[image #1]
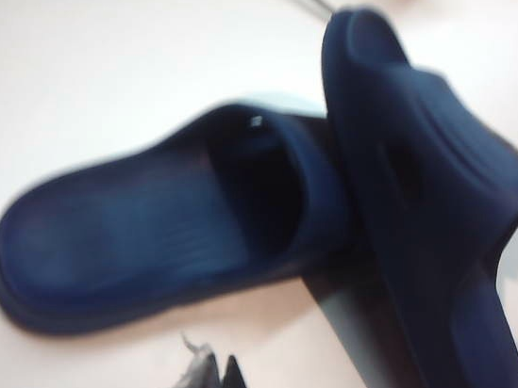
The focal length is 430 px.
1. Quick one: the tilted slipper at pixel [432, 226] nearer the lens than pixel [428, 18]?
yes
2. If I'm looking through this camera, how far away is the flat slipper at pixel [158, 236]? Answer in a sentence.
The flat slipper at pixel [158, 236] is at a depth of 9.3 inches.
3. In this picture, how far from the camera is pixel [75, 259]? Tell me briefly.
The distance between the lens and pixel [75, 259] is 8.5 inches.
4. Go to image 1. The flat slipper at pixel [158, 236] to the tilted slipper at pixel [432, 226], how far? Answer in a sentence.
The tilted slipper at pixel [432, 226] lies at a distance from the flat slipper at pixel [158, 236] of about 5.7 inches.
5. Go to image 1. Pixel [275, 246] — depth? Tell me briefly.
Along the camera's viewing axis, pixel [275, 246] is 10.3 inches out.
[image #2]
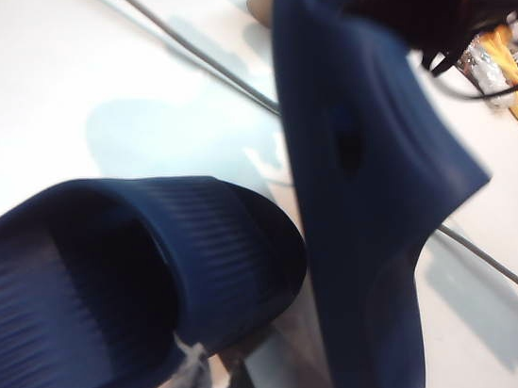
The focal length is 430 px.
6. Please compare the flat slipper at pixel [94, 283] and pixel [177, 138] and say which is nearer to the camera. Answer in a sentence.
In this photo, of the flat slipper at pixel [94, 283] and pixel [177, 138], the one closer to the camera is the flat slipper at pixel [94, 283].
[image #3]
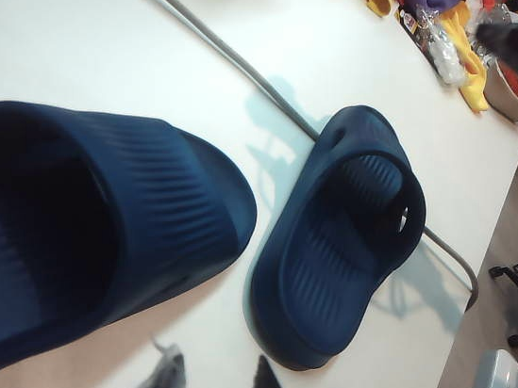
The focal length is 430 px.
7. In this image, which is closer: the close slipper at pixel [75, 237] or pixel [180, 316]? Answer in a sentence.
Measured from the camera, the closer of the close slipper at pixel [75, 237] and pixel [180, 316] is the close slipper at pixel [75, 237].
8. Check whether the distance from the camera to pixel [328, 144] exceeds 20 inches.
no
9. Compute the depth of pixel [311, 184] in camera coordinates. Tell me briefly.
The image puts pixel [311, 184] at a depth of 13.3 inches.
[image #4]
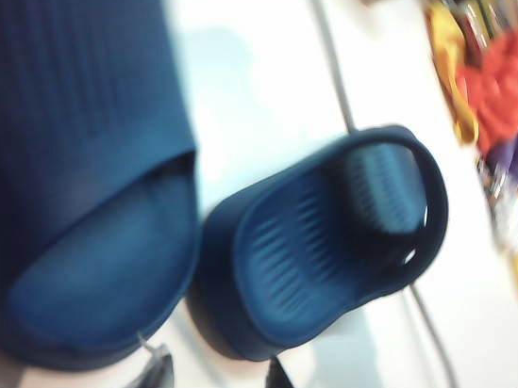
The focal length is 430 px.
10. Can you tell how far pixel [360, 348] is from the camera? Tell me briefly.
The range from the camera to pixel [360, 348] is 12.3 inches.
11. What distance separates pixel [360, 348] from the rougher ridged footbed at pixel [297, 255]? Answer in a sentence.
The 3D distance between pixel [360, 348] and the rougher ridged footbed at pixel [297, 255] comes to 4.3 inches.
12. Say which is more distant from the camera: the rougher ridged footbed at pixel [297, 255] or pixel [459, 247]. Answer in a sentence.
Between the rougher ridged footbed at pixel [297, 255] and pixel [459, 247], the object deeper in the scene is pixel [459, 247].
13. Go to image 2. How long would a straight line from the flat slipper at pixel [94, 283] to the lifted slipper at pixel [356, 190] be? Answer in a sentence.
The direct distance between the flat slipper at pixel [94, 283] and the lifted slipper at pixel [356, 190] works out to 5.5 inches.
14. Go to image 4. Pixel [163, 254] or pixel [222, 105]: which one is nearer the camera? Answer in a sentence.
Of pixel [163, 254] and pixel [222, 105], the one in front from the camera's view is pixel [163, 254].
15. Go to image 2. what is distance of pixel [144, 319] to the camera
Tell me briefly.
Pixel [144, 319] sits 8.8 inches from the camera.
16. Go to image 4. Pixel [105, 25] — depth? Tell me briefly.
The distance between the lens and pixel [105, 25] is 5.3 inches.
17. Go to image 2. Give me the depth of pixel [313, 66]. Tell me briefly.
Pixel [313, 66] has a depth from the camera of 7.6 inches.
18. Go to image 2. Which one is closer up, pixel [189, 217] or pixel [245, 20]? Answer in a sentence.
Of pixel [189, 217] and pixel [245, 20], nearest the camera position is pixel [189, 217].
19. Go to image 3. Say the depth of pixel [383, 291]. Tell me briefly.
Pixel [383, 291] sits 15.6 inches from the camera.
